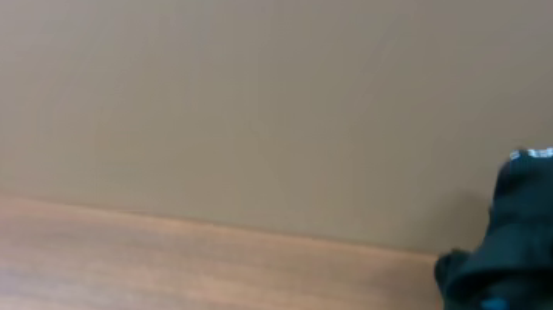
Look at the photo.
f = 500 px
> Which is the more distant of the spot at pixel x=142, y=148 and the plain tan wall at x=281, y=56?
the spot at pixel x=142, y=148
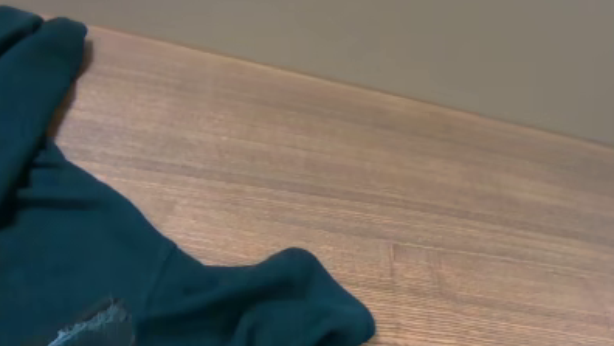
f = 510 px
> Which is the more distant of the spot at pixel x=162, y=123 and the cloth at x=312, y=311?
the spot at pixel x=162, y=123
